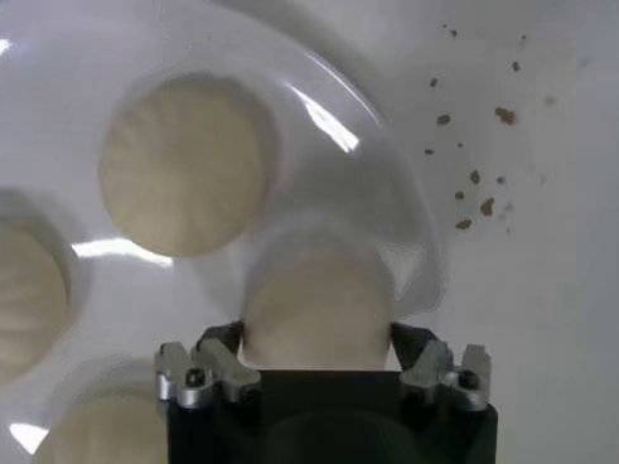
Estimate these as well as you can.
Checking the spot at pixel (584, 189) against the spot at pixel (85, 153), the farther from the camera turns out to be the spot at pixel (584, 189).
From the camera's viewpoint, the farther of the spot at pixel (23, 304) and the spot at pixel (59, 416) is the spot at pixel (59, 416).
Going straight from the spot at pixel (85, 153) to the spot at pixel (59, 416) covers 0.145 m.
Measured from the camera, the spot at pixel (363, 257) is 0.236 m away.
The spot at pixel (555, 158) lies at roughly 0.263 m from the camera.
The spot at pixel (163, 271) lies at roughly 0.224 m from the camera.
